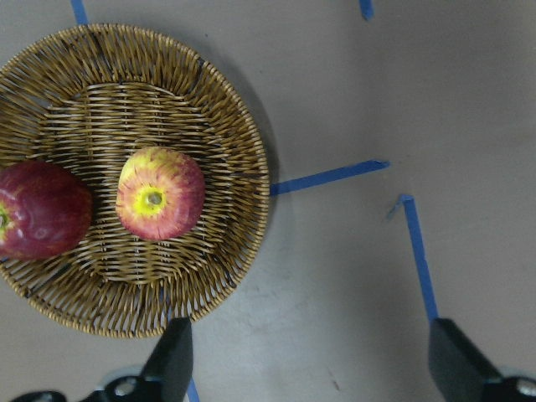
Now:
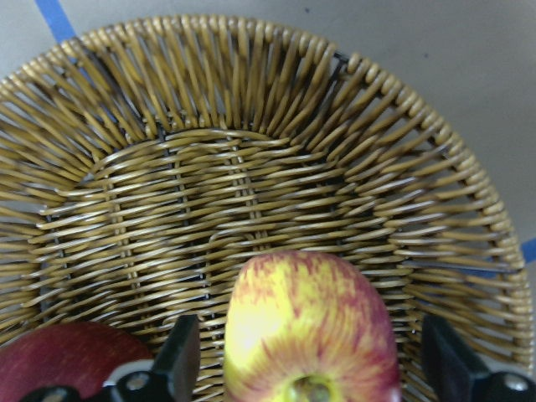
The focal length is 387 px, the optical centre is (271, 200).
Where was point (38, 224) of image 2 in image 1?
[45, 114]
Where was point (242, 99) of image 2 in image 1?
[162, 71]
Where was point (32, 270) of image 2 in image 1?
[36, 138]
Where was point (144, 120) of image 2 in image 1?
[112, 71]
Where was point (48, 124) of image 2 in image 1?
[63, 61]
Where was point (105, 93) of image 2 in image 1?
[95, 53]
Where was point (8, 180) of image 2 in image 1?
[37, 85]
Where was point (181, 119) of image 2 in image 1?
[131, 75]
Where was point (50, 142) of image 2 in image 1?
[62, 71]
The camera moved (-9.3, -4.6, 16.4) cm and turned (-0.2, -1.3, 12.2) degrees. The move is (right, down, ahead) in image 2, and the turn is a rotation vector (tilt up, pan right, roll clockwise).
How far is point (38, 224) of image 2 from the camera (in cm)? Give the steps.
In image 1: (45, 114)
Lens distortion: small
Corrected for the turn = (45, 114) rotated by (0.2, 1.3, -12.2) degrees = (43, 162)
Parallax in y = 162 - 224 = -62 px
Pixels from centre = 162 - 200 = -38 px
Depth = (focal length × move down - pixels from centre × move ahead) / parallax = (387 × (-4.6) - (-38) × 16.4) / (-62) = (-1780.2 - (-623.2)) / (-62) = -1157 / (-62) = 18.7 cm
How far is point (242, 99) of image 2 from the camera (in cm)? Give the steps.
In image 1: (162, 71)
Lens distortion: small
Corrected for the turn = (162, 71) rotated by (0.2, 1.3, -12.2) degrees = (147, 95)
Parallax in x = 147 - 242 = -95 px
Pixels from centre = 147 - 271 = -124 px
Depth = (focal length × move right - pixels from centre × move ahead) / parallax = (387 × (-9.3) - (-124) × 16.4) / (-95) = (-3599.1 - (-2033.6)) / (-95) = -1565.5 / (-95) = 16.5 cm
